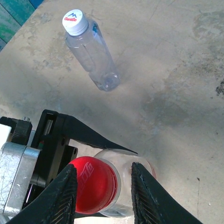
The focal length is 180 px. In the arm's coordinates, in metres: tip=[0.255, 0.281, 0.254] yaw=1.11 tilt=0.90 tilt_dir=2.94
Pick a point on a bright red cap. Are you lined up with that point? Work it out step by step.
Bright red cap: at (93, 184)
Going straight down, the gripper lands at: (112, 174)
Offset right in the image ≈ -0.010 m
Offset up in the image ≈ -0.005 m
Image right, in the arm's axes = (cos(yaw), sin(yaw)) = (cos(1.11), sin(1.11)) = (0.445, 0.896)
Image up, in the arm's axes = (-sin(yaw), cos(yaw)) = (-0.896, 0.445)
Move = offset right × image right + offset up × image up = -0.010 × (0.445, 0.896) + (-0.005) × (-0.896, 0.445) = (0.000, -0.011) m
New position = tip + move = (0.255, 0.281) + (0.000, -0.011) = (0.255, 0.270) m
Distance to move = √(0.000² + (-0.011)²) = 0.011 m
Lined up (within 0.02 m)? 0.011 < 0.02, so yes
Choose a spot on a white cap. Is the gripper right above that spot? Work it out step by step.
White cap: at (75, 21)
Going straight down, the gripper lands at: (112, 174)
Offset right in the image ≈ -0.062 m
Offset up in the image ≈ 0.196 m
Image right, in the arm's axes = (cos(yaw), sin(yaw)) = (cos(1.11), sin(1.11)) = (0.445, 0.896)
Image up, in the arm's axes = (-sin(yaw), cos(yaw)) = (-0.896, 0.445)
Move = offset right × image right + offset up × image up = -0.062 × (0.445, 0.896) + 0.196 × (-0.896, 0.445) = (-0.203, 0.032) m
New position = tip + move = (0.255, 0.281) + (-0.203, 0.032) = (0.052, 0.313) m
Distance to move = √((-0.203)² + 0.032²) = 0.206 m
Lined up (within 0.02 m)? 0.206 ≥ 0.02, so no
